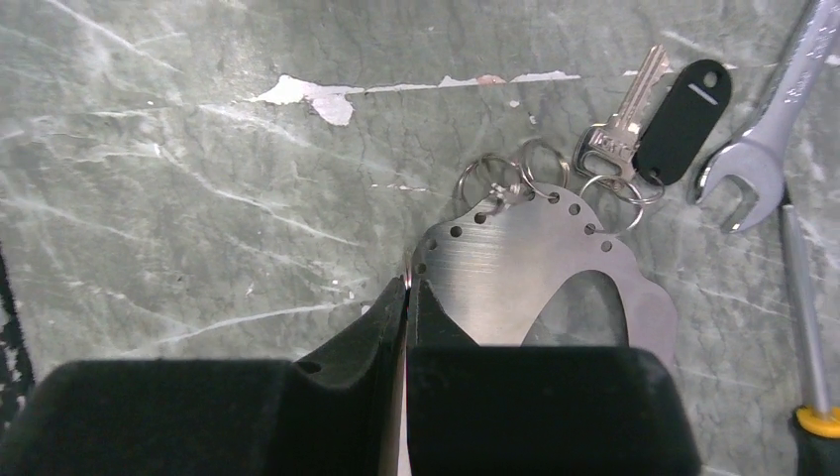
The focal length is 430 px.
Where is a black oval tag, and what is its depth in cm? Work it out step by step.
Location: (684, 119)
Endpoints: (646, 180), (720, 63)
Span in pixels = √((720 − 646)² + (180 − 63)²) = 138 px
Real span ≈ 4.9 cm
Depth = focal length × real span / span in pixels = 430 × 4.9 / 138 = 15.3 cm
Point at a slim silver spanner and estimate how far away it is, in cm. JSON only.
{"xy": [768, 149], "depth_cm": 15.7}
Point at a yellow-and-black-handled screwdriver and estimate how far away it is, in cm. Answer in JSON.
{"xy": [802, 307], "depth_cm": 17.2}
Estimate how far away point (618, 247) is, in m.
0.165
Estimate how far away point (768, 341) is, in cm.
17.8
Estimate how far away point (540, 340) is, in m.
0.173
